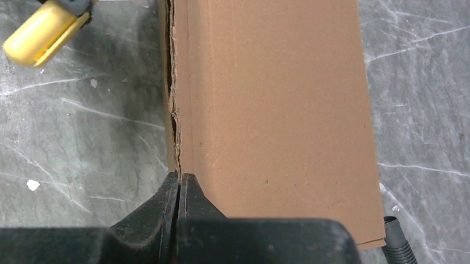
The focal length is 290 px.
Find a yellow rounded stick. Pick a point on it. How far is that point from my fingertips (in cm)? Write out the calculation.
Where the fingertips would meet: pixel (183, 181), depth ≈ 14.9 cm
Yellow rounded stick: pixel (51, 26), depth ≈ 14.3 cm
Forward = object depth - fingertip depth = 14.3 - 14.9 = -0.6 cm
Right of the fingertips ≈ -6.6 cm
Down from the fingertips ≈ -7.8 cm
Straight-line distance = √(forward² + right² + down²) = √((-0.6)² + (-6.6)² + (-7.8)²) = 10.2 cm
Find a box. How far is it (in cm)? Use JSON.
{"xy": [270, 132], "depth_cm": 22.5}
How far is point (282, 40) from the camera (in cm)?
23.9
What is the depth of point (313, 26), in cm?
25.0
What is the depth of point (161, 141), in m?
0.280
